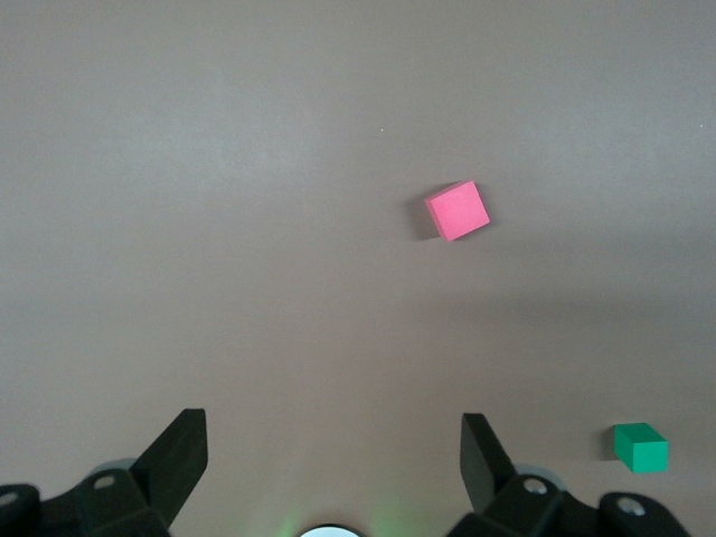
<question>What distance separates the point at <474, 311> from the camera?</question>
<answer>About 64.4 cm</answer>
<question>Report the depth value at the point at <495, 100>.</question>
<answer>About 58.5 cm</answer>
<question>i need the depth for the point at <95, 62></question>
<answer>About 58.8 cm</answer>
<question>Which one's further back, the point at <690, 84> or the point at <35, 321>?</question>
<answer>The point at <35, 321></answer>
<question>What's the distance from my viewpoint to the point at <389, 131>?</question>
<answer>About 59.6 cm</answer>
<question>How far is the point at <413, 159> from me, looking through this camera?</question>
<answer>About 60.3 cm</answer>
